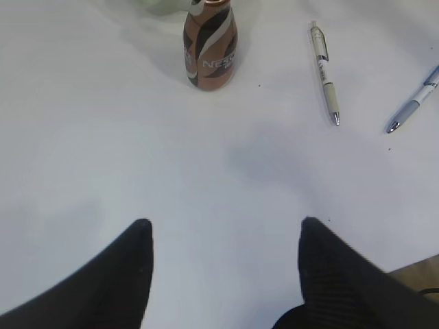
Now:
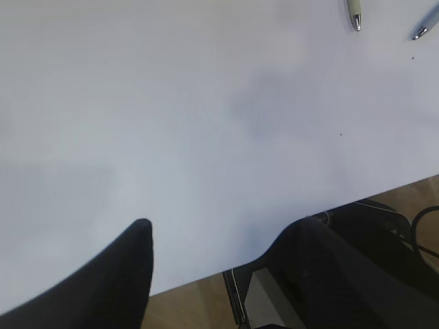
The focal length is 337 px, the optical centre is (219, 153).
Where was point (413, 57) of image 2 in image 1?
[389, 149]
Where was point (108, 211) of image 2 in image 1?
hidden
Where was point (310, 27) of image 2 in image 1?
[294, 122]
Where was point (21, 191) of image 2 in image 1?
[17, 281]
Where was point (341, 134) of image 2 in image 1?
[329, 220]
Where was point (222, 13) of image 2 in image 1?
[216, 110]
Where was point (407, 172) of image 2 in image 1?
[396, 258]
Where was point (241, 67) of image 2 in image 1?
[233, 157]
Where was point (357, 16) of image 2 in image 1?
[335, 113]
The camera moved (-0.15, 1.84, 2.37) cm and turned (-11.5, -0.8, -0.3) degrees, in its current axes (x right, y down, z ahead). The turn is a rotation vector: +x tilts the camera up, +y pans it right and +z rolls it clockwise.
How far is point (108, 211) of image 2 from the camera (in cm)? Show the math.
Match in image 1: hidden, so can't triangulate
Depth ~ 33.9 cm
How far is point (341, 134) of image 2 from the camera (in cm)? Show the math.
Match in image 1: (329, 220)
Lens distortion: small
With the camera's turn undone = (329, 220) rotated by (11.5, 0.8, 0.3) degrees = (332, 152)
Disparity in y = 152 - 134 = 18 px
Pixels from centre = 152 - 153 = -1 px
Depth = (focal length * move down - pixels from centre * move ahead) / disparity = (337 * 1.84 - (-1) * 2.37) / 18 = (620.08 - (-2.37)) / 18 = 622.45 / 18 = 34.6 cm
